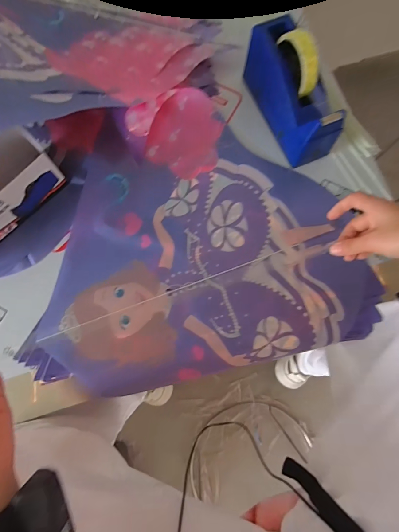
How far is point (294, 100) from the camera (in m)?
0.413
